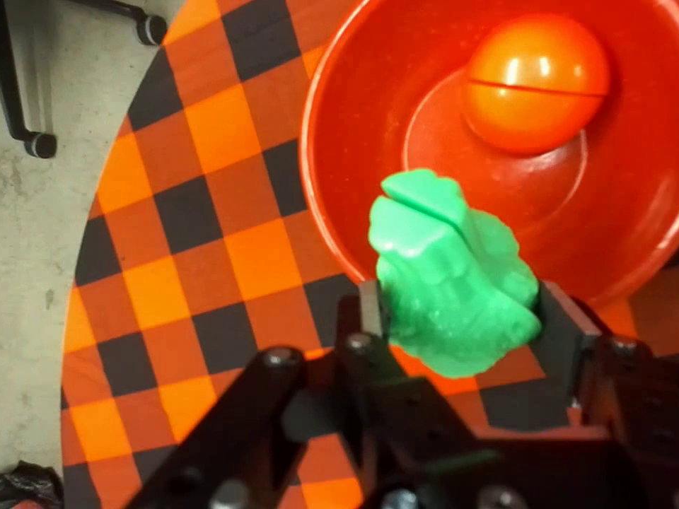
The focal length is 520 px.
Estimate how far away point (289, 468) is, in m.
0.116
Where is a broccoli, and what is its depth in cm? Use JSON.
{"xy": [458, 282], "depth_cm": 14.0}
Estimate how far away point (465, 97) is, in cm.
22.8
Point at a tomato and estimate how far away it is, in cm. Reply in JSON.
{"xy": [536, 84], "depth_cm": 21.0}
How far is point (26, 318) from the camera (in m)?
1.327
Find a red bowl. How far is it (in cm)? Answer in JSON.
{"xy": [348, 142], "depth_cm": 25.1}
